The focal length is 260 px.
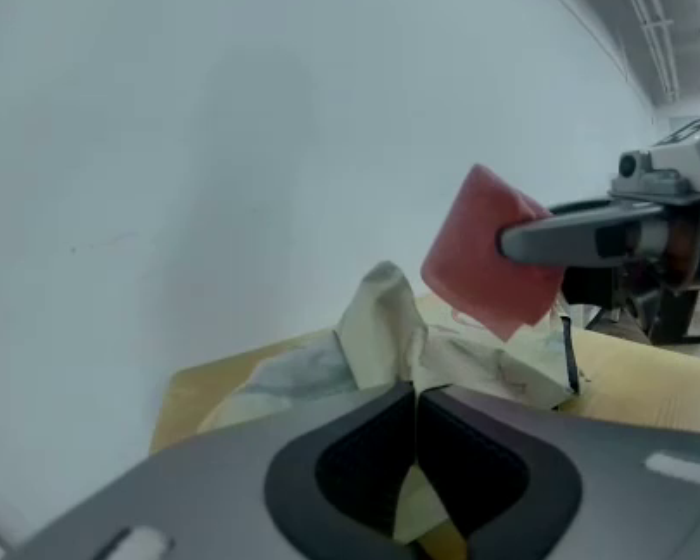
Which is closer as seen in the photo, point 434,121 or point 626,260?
point 626,260

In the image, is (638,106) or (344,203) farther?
(638,106)

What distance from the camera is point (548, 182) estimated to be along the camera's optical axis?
771 millimetres

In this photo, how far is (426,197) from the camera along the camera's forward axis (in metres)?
0.580

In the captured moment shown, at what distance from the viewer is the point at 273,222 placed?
47.4cm

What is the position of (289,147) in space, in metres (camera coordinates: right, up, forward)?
(-0.121, 0.241, 0.456)

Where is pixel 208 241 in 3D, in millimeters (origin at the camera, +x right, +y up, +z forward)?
(-247, 62, 441)

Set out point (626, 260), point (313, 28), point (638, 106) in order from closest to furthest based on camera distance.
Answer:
point (626, 260), point (313, 28), point (638, 106)

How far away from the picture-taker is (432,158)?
22.30 inches

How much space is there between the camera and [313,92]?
17.53 inches

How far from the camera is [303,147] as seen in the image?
464 mm

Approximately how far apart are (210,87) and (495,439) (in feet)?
1.899

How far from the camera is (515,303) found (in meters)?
0.151

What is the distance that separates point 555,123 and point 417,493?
1.280 m

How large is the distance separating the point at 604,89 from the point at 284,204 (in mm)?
2167

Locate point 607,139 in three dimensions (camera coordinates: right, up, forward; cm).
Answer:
(160.9, 90.0, 99.6)

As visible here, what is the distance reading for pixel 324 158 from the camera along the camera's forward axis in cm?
48.1

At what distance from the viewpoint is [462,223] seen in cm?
15.0

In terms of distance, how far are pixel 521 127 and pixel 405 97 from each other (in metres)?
0.489

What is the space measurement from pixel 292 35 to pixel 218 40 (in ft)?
0.475

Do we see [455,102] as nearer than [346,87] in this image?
No

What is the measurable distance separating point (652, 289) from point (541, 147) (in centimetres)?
95.5

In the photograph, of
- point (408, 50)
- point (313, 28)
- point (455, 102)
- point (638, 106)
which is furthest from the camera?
point (638, 106)
